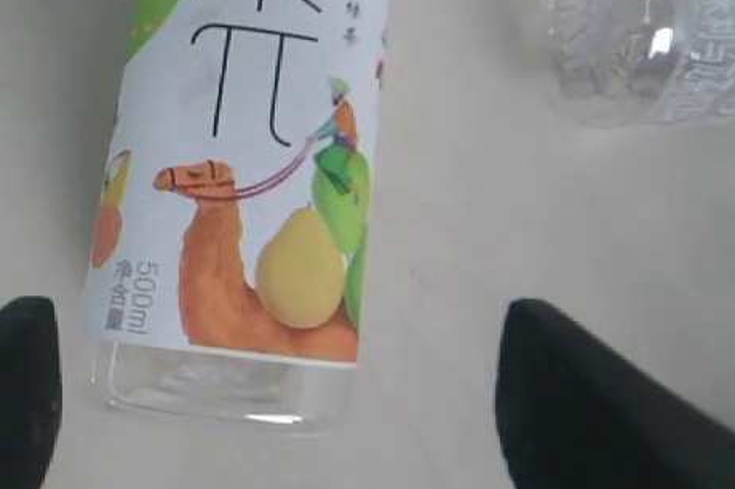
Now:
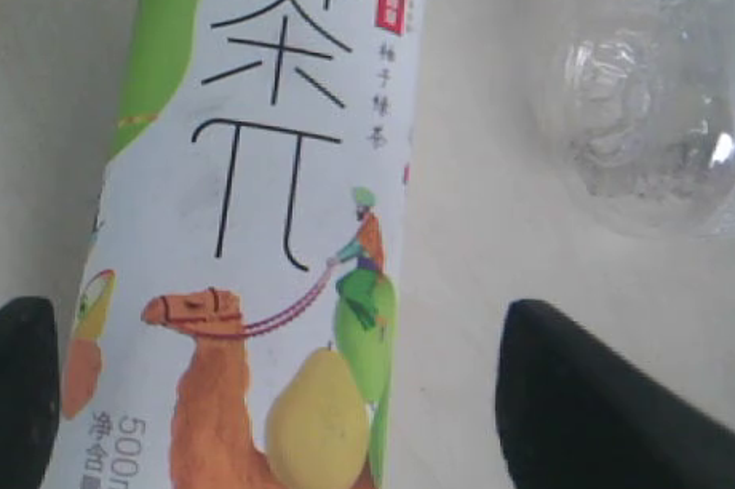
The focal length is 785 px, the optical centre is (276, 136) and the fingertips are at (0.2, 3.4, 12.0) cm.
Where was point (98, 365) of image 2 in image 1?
[119, 225]
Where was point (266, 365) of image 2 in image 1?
[255, 221]
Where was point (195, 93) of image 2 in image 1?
[193, 3]
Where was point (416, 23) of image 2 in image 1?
out of view
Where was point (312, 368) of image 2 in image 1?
[294, 223]
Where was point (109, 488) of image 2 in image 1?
[130, 316]
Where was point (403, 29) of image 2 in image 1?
out of view
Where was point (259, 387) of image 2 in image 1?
[250, 238]
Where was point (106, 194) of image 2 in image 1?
[123, 90]
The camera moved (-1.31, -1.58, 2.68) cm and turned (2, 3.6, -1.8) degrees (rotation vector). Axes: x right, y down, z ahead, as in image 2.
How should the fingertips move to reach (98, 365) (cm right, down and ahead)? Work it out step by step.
In image 1: (119, 225)
Lens distortion: small
Corrected for the turn = (119, 225) rotated by (-2, -3.6, 1.8) degrees = (63, 249)
Shift in y = 249 − 365 = -116 px
Pixels from centre = 249 − 136 = 113 px
Depth = (focal length × move down − pixels from centre × move ahead) ÷ shift = (785 × (-1.58) − 113 × 2.68) ÷ (-116) = (-1240.3 − 302.84) ÷ (-116) = -1543.14 ÷ (-116) = 13.3 cm
Right of the camera = (x − centre x) × depth ÷ focal length = (98 − 276) × 13.3 ÷ 785 = -3.0 cm
Down from the camera = (y − centre y) × depth ÷ focal length = (365 − 136) × 13.3 ÷ 785 = 3.9 cm
Offset = (right, down, depth) − fingertips = (-3.0, 3.9, 13.3) − (0.2, 3.4, 12.0) = (-3.2, 0.5, 1.3) cm
Would closing now pinch that exact spot? maybe
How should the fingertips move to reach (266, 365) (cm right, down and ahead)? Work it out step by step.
In image 1: (255, 221)
Lens distortion: small
Corrected for the turn = (255, 221) rotated by (-2, -3.6, 1.8) degrees = (202, 248)
Shift in y = 248 − 365 = -117 px
Pixels from centre = 248 − 136 = 112 px
Depth = (focal length × move down − pixels from centre × move ahead) ÷ shift = (785 × (-1.58) − 112 × 2.68) ÷ (-117) = (-1240.3 − 300.16) ÷ (-117) = -1540.46 ÷ (-117) = 13.2 cm
Right of the camera = (x − centre x) × depth ÷ focal length = (266 − 276) × 13.2 ÷ 785 = -0.2 cm
Down from the camera = (y − centre y) × depth ÷ focal length = (365 − 136) × 13.2 ÷ 785 = 3.9 cm
Offset = (right, down, depth) − fingertips = (-0.2, 3.9, 13.2) − (0.2, 3.4, 12.0) = (-0.4, 0.5, 1.2) cm
Would closing now pinch that exact spot? maybe
